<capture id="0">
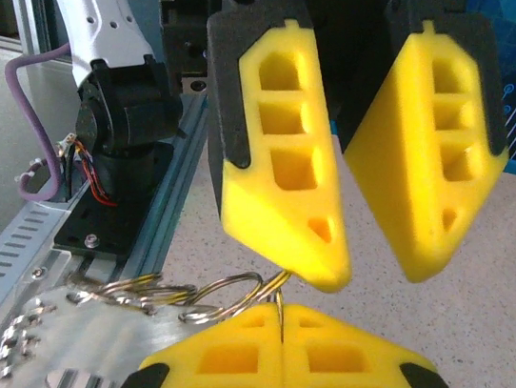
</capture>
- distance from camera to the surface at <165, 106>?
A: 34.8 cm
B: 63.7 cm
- A
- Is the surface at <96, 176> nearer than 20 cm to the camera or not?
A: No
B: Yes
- A
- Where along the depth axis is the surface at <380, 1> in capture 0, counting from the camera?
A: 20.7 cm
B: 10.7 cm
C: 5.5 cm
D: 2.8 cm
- B
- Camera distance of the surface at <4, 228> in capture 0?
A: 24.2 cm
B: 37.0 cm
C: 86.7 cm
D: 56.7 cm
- B
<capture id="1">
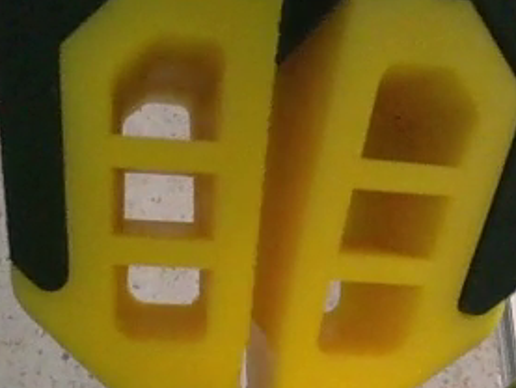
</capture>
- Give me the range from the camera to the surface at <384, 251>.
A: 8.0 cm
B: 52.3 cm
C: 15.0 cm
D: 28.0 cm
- A
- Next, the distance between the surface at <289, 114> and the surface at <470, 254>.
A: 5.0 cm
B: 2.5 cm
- B
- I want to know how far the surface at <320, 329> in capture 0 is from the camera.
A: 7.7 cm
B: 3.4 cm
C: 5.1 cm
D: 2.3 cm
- A
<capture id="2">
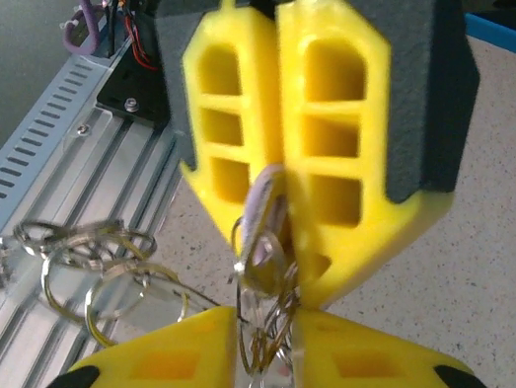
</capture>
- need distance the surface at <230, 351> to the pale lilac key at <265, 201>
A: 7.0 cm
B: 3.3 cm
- B
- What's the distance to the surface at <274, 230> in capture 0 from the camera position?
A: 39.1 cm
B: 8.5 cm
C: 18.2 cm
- B
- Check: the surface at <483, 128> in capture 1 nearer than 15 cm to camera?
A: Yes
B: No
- A
